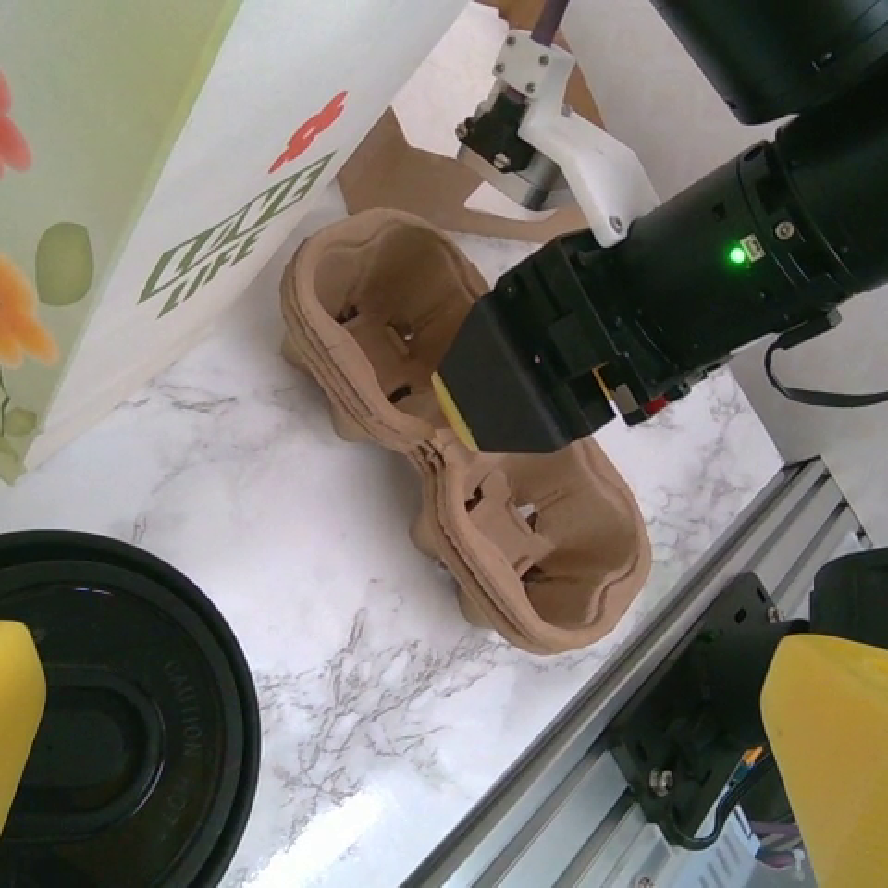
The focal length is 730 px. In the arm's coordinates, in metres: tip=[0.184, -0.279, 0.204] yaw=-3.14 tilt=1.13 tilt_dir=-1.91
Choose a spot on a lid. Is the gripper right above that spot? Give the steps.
Lid: pixel (137, 781)
Going straight down, the gripper lands at: (202, 722)
Offset right in the picture ≈ -0.011 m
Offset up in the picture ≈ -0.012 m
Picture right, in the arm's axes = (cos(yaw), sin(yaw)) = (cos(-3.14), sin(-3.14)) = (-1.000, -0.002)
Picture up, in the arm's axes = (-sin(yaw), cos(yaw)) = (0.002, -1.000)
Move = offset right × picture right + offset up × picture up = -0.011 × (-1.000, -0.002) + (-0.012) × (0.002, -1.000) = (0.011, 0.012) m
New position = tip + move = (0.184, -0.279) + (0.011, 0.012) = (0.195, -0.267) m
Length of the move = √(0.011² + 0.012²) = 0.016 m
Lined up (within 0.02 m)? 0.016 < 0.02, so yes
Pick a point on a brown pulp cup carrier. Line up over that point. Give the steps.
Brown pulp cup carrier: pixel (541, 541)
Going straight down, the gripper lands at: (202, 722)
Offset right in the picture ≈ 0.199 m
Offset up in the picture ≈ 0.115 m
Picture right, in the arm's axes = (cos(yaw), sin(yaw)) = (cos(-3.14), sin(-3.14)) = (-1.000, -0.002)
Picture up, in the arm's axes = (-sin(yaw), cos(yaw)) = (0.002, -1.000)
Move = offset right × picture right + offset up × picture up = 0.199 × (-1.000, -0.002) + 0.115 × (0.002, -1.000) = (-0.199, -0.115) m
New position = tip + move = (0.184, -0.279) + (-0.199, -0.115) = (-0.015, -0.394) m
Length of the move = √((-0.199)² + (-0.115)²) = 0.230 m
Lined up already (within 0.02 m)? 0.230 ≥ 0.02, so no
